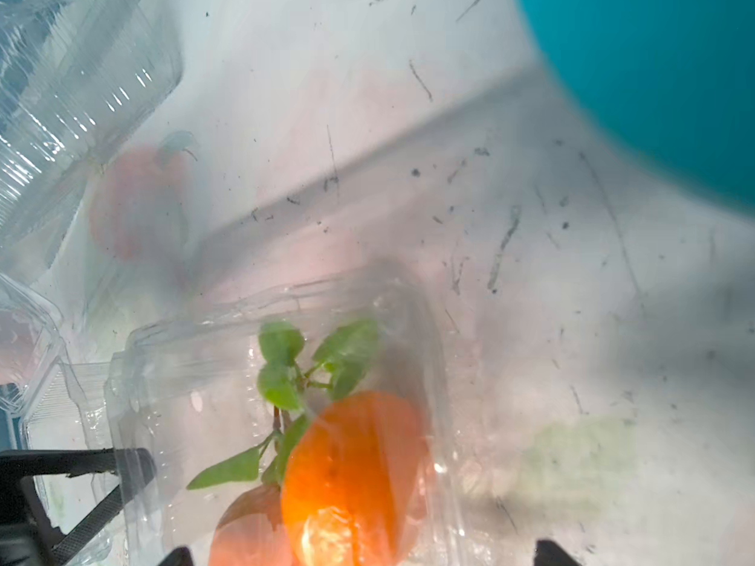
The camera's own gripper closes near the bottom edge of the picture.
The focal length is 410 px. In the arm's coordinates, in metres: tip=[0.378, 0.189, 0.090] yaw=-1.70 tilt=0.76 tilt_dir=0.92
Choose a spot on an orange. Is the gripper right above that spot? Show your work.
Orange: at (358, 475)
Going straight down, the gripper lands at: (488, 452)
Offset right in the picture ~ -0.025 m
Offset up in the picture ~ 0.001 m
Picture right, in the arm's axes = (cos(yaw), sin(yaw)) = (cos(-1.70), sin(-1.70)) = (-0.129, -0.992)
Picture up, in the arm's axes = (-sin(yaw), cos(yaw)) = (0.992, -0.129)
Move = offset right * picture right + offset up * picture up = -0.025 * (-0.129, -0.992) + 0.001 * (0.992, -0.129) = (0.004, 0.025) m
Target = tip + move = (0.378, 0.189) + (0.004, 0.025) = (0.382, 0.214) m
Distance to move = sqrt(0.004**2 + 0.025**2) = 0.025 m
Lined up (within 0.02 m)? 0.025 >= 0.02, so no
